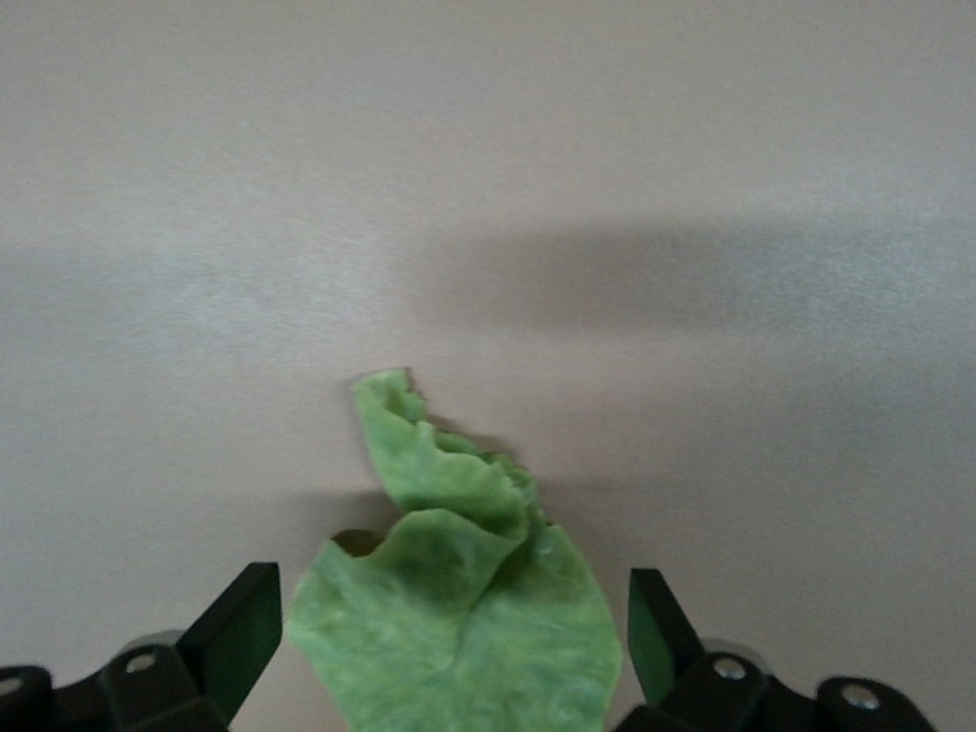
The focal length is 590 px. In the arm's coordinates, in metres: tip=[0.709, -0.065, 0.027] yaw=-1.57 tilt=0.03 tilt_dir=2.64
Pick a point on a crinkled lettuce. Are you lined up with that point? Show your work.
Crinkled lettuce: pixel (465, 621)
Spot straight below the gripper: (459, 575)
Gap right in the picture ≈ 0.001 m
Gap up in the picture ≈ -0.024 m
Picture right, in the arm's axes = (cos(yaw), sin(yaw)) = (cos(-1.57), sin(-1.57)) = (0.001, -1.000)
Picture up, in the arm's axes = (-sin(yaw), cos(yaw)) = (1.000, 0.001)
Move = gap right × picture right + gap up × picture up = 0.001 × (0.001, -1.000) + (-0.024) × (1.000, 0.001) = (-0.024, -0.001) m
New position = tip + move = (0.709, -0.065) + (-0.024, -0.001) = (0.685, -0.066) m
Distance to move = √((-0.024)² + (-0.001)²) = 0.024 m
Lined up (within 0.02 m)? 0.024 ≥ 0.02, so no
